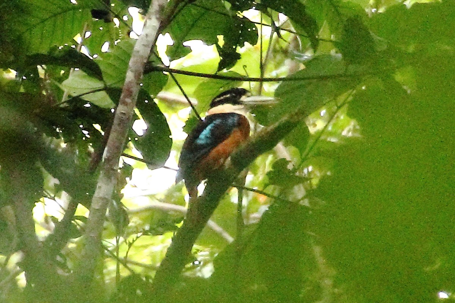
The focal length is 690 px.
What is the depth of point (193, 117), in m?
1.021
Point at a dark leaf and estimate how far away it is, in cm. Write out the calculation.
Location: (152, 134)
Opposite edges: (143, 90), (158, 166)
Apparent span = √((158 − 143)² + (166 − 90)²) = 77 px
True span ≈ 10.8 cm
Distance = focal length × true span ÷ apparent span = 690 × 10.8 ÷ 77 = 96.8 cm
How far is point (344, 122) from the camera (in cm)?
83.4
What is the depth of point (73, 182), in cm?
90.4
